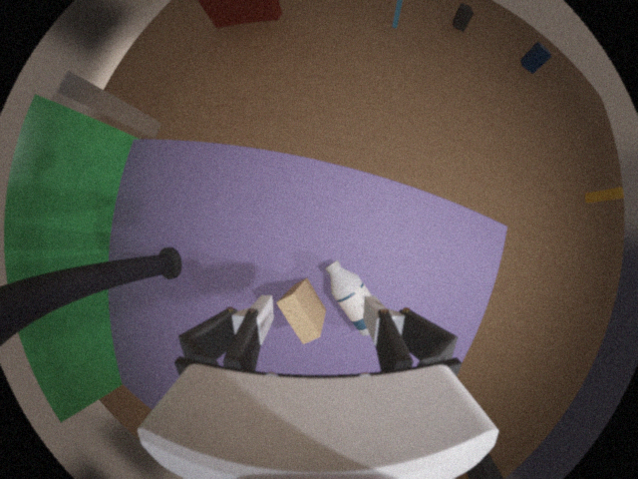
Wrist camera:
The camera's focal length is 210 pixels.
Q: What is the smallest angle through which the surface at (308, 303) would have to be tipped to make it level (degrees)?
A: 90°
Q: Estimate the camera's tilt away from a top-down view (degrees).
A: 6°
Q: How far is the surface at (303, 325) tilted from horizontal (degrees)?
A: 0°
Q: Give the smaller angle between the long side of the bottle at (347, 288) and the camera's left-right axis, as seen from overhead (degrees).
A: 56°
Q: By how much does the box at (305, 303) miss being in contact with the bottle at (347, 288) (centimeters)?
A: 3.5 centimetres
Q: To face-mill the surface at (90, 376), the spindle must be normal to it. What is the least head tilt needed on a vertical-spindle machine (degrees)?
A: 90°
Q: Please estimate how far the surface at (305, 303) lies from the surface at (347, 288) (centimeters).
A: 8.6 centimetres
